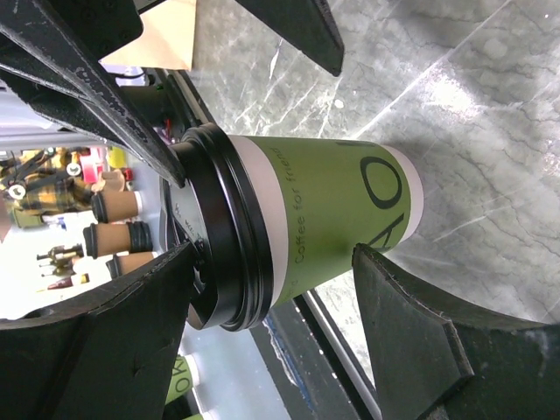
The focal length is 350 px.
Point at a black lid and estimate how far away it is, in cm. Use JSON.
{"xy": [216, 209], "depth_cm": 12.2}
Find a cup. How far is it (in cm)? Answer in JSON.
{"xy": [111, 206], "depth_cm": 83.4}
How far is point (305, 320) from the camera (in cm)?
30.4
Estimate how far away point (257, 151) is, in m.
0.138
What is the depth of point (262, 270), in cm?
12.5
